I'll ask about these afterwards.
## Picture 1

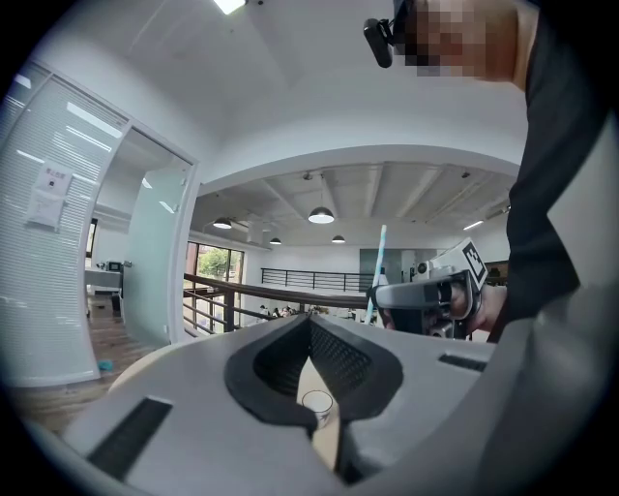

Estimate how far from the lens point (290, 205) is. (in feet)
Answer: 16.3
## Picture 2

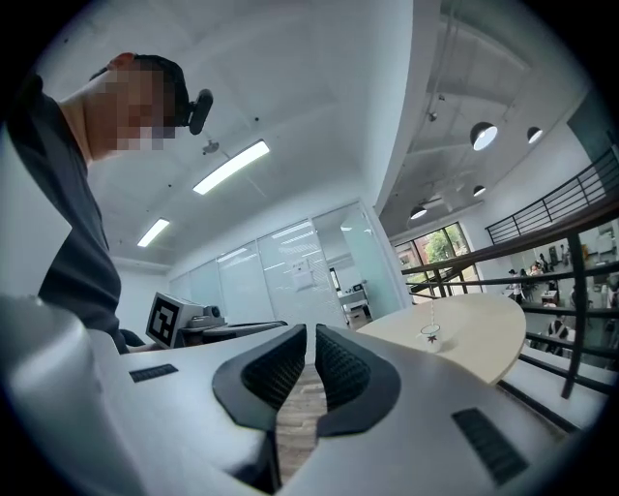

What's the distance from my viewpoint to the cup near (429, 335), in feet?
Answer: 1.3
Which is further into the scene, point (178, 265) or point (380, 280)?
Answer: point (178, 265)
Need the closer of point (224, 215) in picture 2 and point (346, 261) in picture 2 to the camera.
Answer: point (224, 215) in picture 2
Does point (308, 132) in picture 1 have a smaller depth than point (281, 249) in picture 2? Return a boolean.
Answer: true
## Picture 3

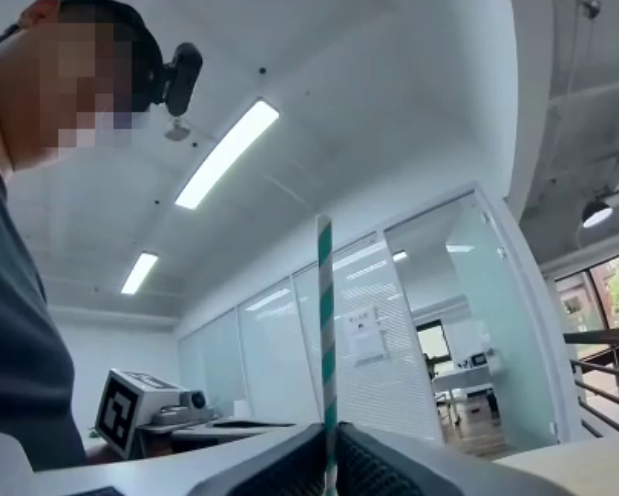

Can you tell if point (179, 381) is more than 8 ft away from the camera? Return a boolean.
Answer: true
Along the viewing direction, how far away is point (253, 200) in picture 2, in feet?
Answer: 9.1
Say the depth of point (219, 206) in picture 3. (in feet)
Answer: 10.1
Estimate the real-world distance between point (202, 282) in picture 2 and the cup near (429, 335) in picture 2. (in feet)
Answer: 11.9
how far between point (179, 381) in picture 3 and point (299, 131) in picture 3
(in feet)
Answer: 14.4
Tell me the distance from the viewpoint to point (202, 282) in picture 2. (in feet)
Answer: 8.9
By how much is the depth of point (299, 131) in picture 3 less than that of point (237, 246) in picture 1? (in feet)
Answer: 11.2
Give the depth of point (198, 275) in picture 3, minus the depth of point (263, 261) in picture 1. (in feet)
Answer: -12.0
